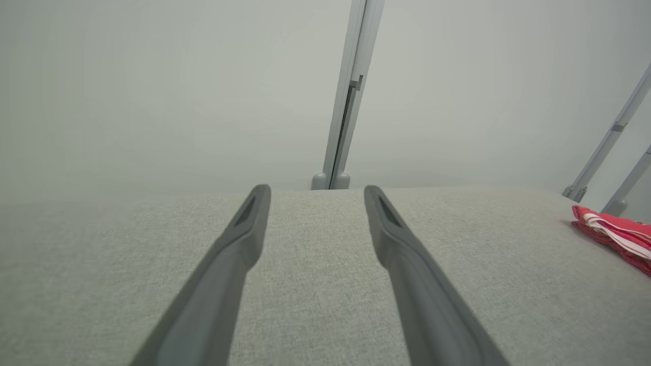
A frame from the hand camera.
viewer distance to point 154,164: 21.8 inches.
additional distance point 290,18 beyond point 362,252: 8.9 inches.
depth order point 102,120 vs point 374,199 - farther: Point 102,120.
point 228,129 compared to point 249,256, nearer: Point 249,256.
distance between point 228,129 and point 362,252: 17.2 inches.
